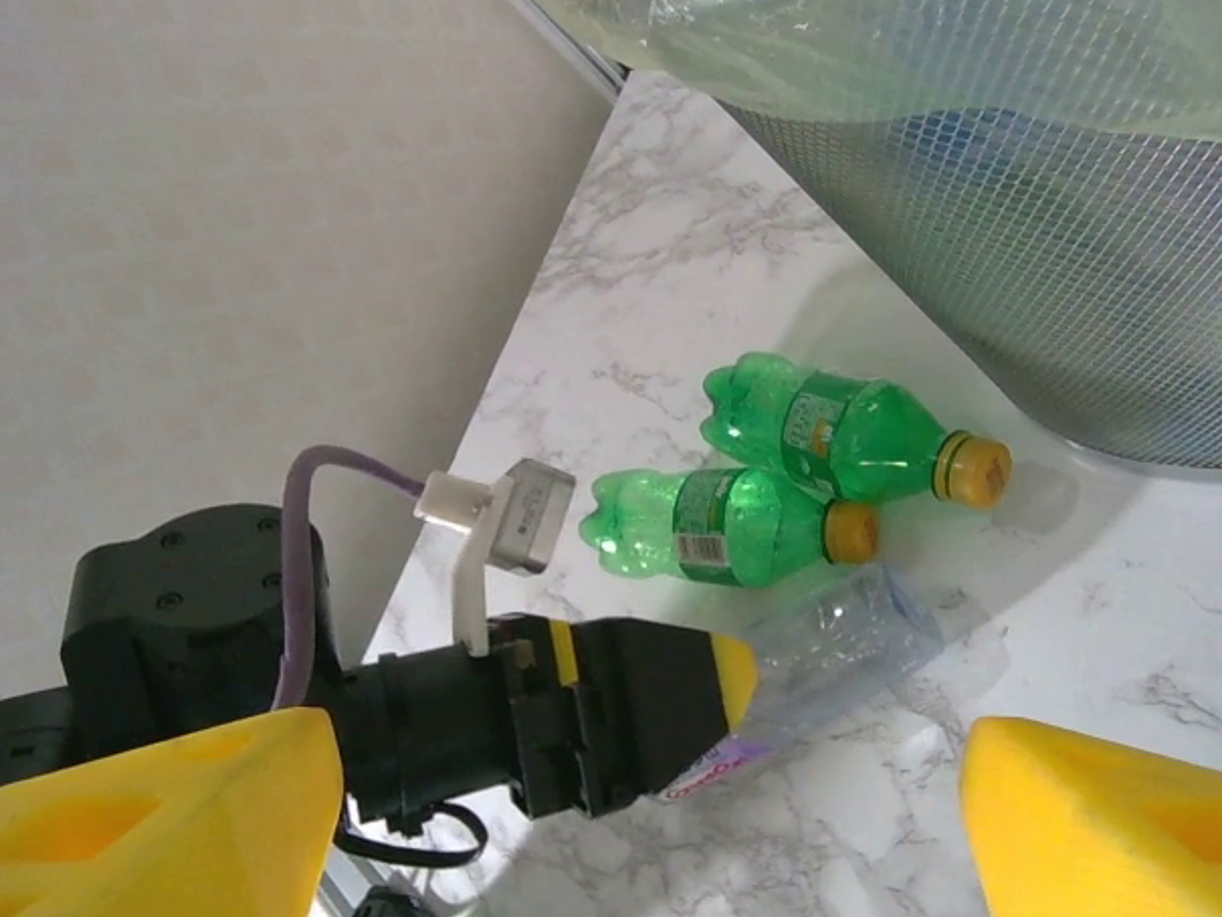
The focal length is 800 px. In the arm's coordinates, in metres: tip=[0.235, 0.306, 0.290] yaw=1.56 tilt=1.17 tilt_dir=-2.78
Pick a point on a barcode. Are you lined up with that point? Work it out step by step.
Barcode: at (707, 552)
Spot straight below the gripper: (1183, 911)
Offset right in the image ≈ -0.147 m
Offset up in the image ≈ 0.158 m
Image right, in the arm's axes = (cos(yaw), sin(yaw)) = (cos(1.56), sin(1.56)) = (0.011, 1.000)
Image up, in the arm's axes = (-sin(yaw), cos(yaw)) = (-1.000, 0.011)
Move = offset right × image right + offset up × image up = -0.147 × (0.011, 1.000) + 0.158 × (-1.000, 0.011) = (-0.160, -0.145) m
Target = tip + move = (0.235, 0.306) + (-0.160, -0.145) = (0.075, 0.161) m
Distance to move = √((-0.160)² + (-0.145)²) = 0.216 m
Lined up (within 0.02 m)? 0.216 ≥ 0.02, so no
